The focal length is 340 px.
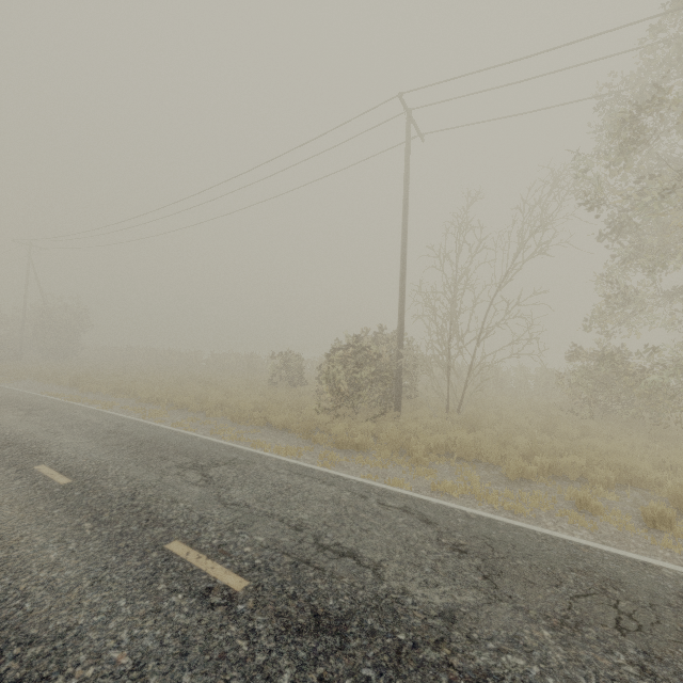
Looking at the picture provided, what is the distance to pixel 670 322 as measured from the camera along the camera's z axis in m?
12.2

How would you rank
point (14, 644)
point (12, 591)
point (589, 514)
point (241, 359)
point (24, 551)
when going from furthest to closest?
point (241, 359)
point (589, 514)
point (24, 551)
point (12, 591)
point (14, 644)

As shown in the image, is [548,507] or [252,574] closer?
[252,574]

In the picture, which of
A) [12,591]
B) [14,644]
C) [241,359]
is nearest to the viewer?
[14,644]

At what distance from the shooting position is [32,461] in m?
7.70

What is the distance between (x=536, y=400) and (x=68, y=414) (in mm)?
18874

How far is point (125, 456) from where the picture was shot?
321 inches

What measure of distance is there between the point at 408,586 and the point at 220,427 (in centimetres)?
920

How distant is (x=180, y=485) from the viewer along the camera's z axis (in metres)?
6.66

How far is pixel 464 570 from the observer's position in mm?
4367

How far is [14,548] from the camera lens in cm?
466

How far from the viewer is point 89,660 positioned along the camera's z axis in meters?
3.09

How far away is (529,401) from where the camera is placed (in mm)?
15555

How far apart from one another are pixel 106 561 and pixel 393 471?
572 centimetres

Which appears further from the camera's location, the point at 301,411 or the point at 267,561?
the point at 301,411

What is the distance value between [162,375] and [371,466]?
19.9 meters

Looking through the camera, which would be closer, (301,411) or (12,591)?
(12,591)

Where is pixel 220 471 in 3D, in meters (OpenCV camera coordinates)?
(-2.64, 2.82, 7.44)

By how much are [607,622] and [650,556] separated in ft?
7.49

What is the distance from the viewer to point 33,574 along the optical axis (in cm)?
416

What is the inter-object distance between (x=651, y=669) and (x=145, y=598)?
5.03 meters

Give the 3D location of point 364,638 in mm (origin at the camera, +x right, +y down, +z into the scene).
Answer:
(223, 2895, 3326)
